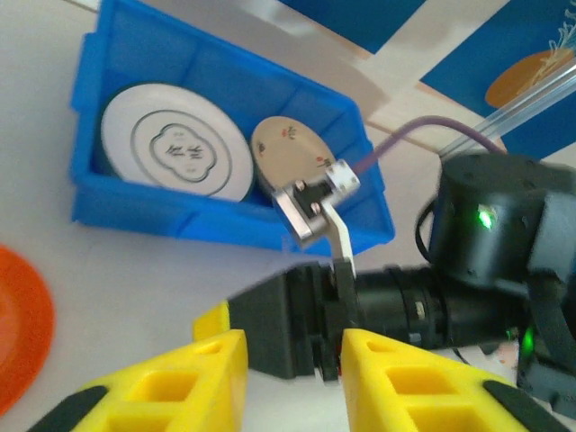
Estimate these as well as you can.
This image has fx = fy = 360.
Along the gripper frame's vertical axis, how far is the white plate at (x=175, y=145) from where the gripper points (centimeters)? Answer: 3.1 cm down
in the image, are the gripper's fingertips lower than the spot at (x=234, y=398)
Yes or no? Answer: no
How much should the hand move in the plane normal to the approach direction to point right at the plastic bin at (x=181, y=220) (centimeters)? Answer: 10.7 cm left, 8.1 cm down
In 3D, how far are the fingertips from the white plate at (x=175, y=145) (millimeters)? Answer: ~356 mm
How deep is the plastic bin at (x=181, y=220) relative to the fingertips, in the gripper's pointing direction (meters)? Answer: ~0.237 m
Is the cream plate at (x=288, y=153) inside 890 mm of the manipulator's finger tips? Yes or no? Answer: yes
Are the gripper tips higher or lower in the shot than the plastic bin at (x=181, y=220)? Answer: lower
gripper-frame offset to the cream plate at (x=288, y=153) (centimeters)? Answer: 0.5 cm left, 7.1 cm down, 43.7 cm forward
